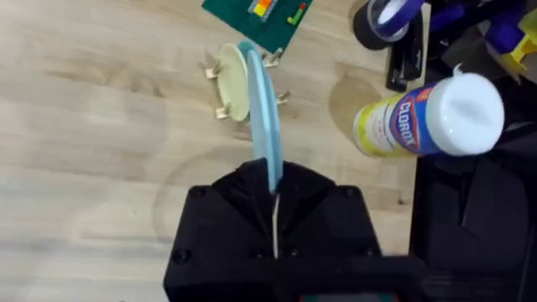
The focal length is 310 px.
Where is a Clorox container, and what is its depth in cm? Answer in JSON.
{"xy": [442, 118], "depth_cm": 39.6}
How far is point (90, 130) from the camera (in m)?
0.461
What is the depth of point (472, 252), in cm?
119.3
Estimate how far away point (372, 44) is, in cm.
59.9
